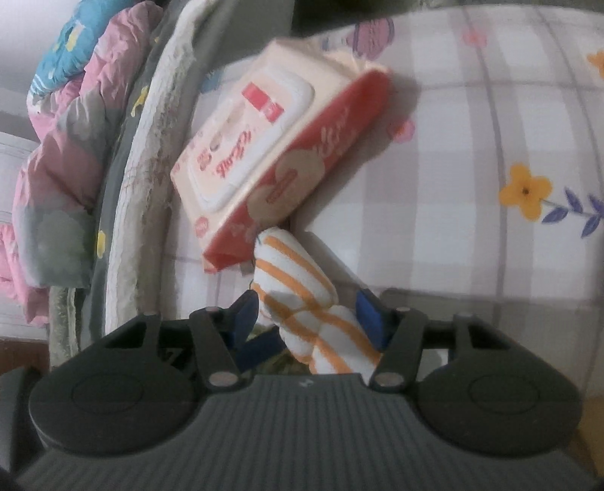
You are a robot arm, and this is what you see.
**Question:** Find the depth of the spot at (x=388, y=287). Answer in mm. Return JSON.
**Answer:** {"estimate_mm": 171}

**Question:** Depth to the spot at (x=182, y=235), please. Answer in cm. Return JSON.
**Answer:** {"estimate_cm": 29.2}

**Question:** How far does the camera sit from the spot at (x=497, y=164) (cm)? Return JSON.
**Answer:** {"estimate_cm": 14.2}

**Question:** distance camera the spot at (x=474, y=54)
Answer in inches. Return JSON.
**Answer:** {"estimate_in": 6.1}

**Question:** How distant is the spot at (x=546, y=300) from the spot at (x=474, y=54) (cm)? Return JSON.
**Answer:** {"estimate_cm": 17.8}

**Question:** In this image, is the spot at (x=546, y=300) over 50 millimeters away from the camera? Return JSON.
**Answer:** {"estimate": true}

